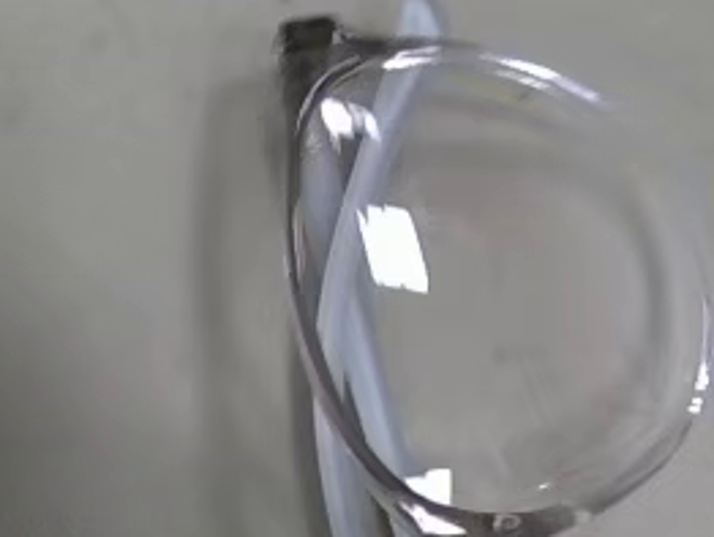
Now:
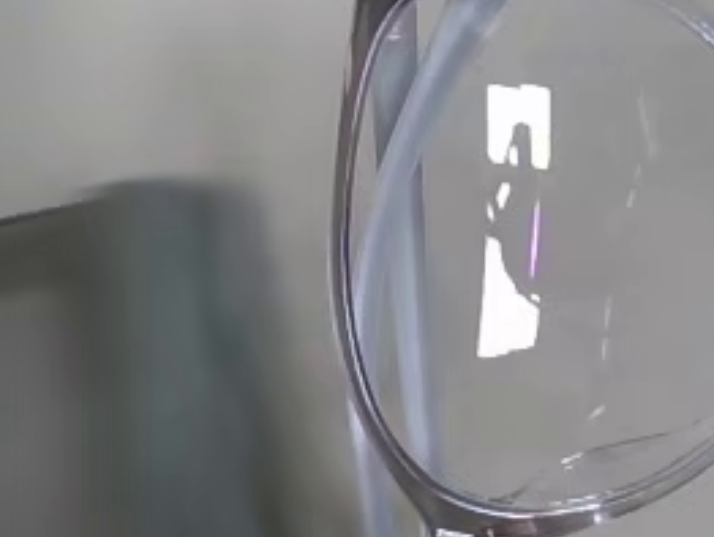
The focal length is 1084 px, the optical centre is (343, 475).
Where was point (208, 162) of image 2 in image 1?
out of view
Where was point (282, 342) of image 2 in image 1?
out of view
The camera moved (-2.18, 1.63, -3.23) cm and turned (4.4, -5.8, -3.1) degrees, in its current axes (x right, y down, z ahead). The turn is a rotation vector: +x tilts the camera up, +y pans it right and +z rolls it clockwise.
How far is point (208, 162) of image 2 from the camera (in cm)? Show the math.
Same point in image 1: out of view, so can't triangulate
Depth by eye ≈ 16.1 cm
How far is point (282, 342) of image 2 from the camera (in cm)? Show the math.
Same point in image 1: out of view, so can't triangulate
Depth by eye ≈ 15.5 cm
